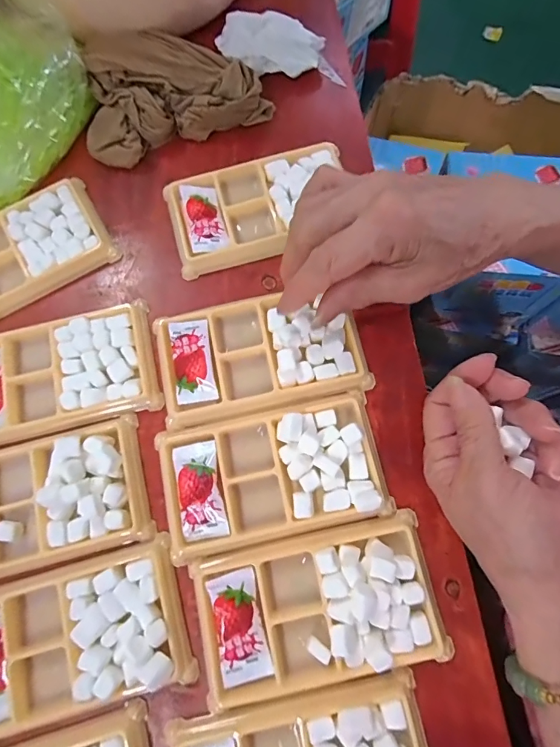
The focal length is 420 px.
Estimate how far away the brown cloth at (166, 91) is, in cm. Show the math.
Opposite edges: (96, 111), (274, 111)
Physical span ≈ 13.8 cm
Span in the image = 274 − 96 = 178 px
Distance = focal length × physical span ÷ span in the image = 420 × 13.8 ÷ 178 = 32.6 cm
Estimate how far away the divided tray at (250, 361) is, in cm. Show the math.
Opposite edges: (160, 375), (357, 334)
Physical span ≈ 13.3 cm
Span in the image = √((357 − 160)² + (375 − 334)²) = 201 px
Distance = focal length × physical span ÷ span in the image = 420 × 13.3 ÷ 201 = 27.8 cm
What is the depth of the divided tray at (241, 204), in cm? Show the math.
Opposite edges: (168, 209), (340, 164)
Physical span ≈ 13.3 cm
Span in the image = √((340 − 168)² + (209 − 164)²) = 178 px
Distance = focal length × physical span ÷ span in the image = 420 × 13.3 ÷ 178 = 31.4 cm
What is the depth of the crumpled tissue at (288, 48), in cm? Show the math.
Opposite edges: (215, 38), (345, 86)
Physical span ≈ 11.4 cm
Span in the image = √((345 − 215)² + (86 − 38)²) = 139 px
Distance = focal length × physical span ÷ span in the image = 420 × 11.4 ÷ 139 = 34.4 cm
